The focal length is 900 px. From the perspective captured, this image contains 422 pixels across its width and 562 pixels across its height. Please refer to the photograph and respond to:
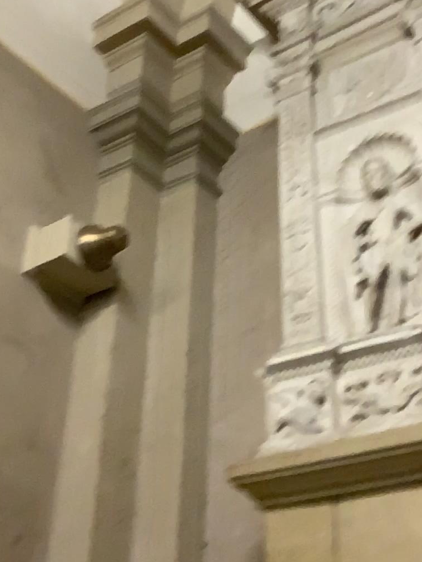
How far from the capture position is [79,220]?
3414 mm

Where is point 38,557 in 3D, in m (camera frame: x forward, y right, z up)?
(2.84, -0.53, -0.85)

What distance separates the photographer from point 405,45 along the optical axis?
3188mm

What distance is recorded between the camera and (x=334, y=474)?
2453 mm

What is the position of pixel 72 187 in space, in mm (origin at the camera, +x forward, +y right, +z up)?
(3487, -545, 368)

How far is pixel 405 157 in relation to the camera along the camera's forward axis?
2.95 meters

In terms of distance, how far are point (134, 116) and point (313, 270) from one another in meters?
1.24

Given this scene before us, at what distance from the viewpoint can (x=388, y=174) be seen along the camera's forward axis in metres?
2.97

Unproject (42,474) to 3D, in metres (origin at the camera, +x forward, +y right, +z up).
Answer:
(2.96, -0.55, -0.63)

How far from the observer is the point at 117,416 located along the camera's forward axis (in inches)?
121

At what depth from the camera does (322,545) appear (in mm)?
2439

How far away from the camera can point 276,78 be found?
3.53 m

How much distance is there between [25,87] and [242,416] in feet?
4.94

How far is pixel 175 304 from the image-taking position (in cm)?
336
